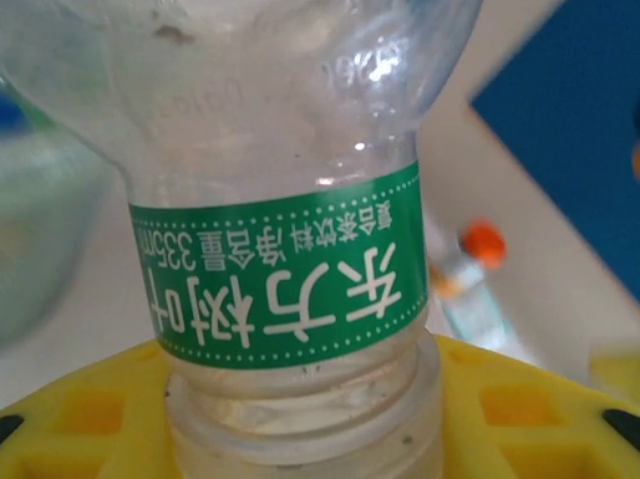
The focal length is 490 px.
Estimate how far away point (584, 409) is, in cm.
6.1
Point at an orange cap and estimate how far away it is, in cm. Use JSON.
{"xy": [481, 241], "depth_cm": 56.9}
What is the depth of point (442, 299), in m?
0.63
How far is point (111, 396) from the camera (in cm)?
6.8
